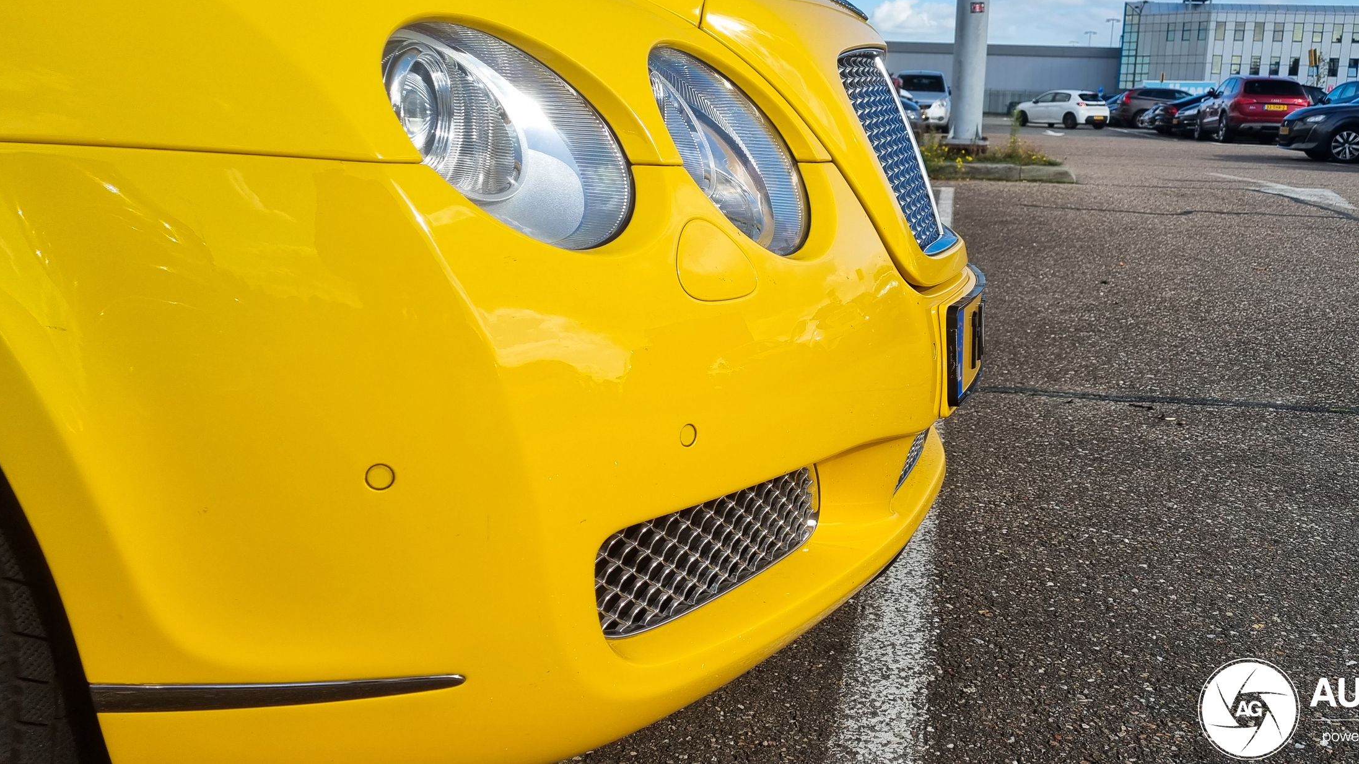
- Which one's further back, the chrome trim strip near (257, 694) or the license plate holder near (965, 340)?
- the license plate holder
